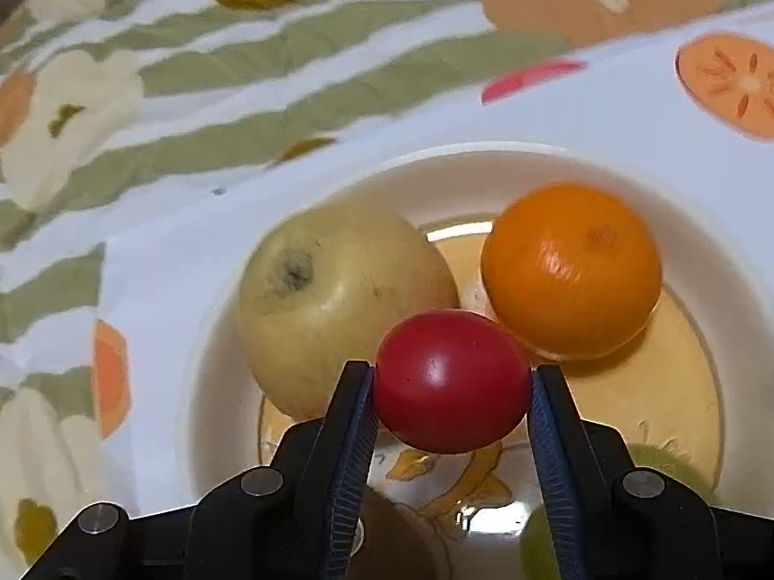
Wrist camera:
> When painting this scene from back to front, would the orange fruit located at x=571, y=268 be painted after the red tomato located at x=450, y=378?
no
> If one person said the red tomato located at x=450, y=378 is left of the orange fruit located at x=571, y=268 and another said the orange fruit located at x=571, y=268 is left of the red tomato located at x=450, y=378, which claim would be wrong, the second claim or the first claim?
the second claim
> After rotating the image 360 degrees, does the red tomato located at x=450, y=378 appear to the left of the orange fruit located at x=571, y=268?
yes
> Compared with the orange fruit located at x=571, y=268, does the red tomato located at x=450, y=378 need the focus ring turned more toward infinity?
no
